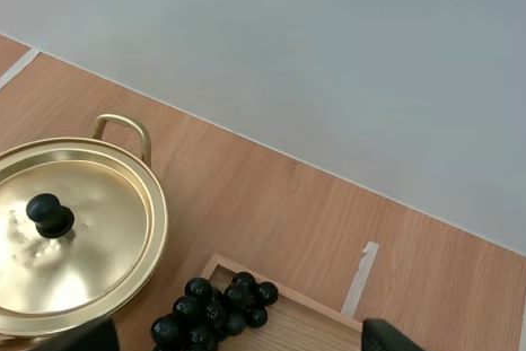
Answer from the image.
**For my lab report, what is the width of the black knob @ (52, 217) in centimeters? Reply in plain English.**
Maybe 3.4 cm.

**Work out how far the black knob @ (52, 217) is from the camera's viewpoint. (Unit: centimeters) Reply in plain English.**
Maybe 31.2 cm.

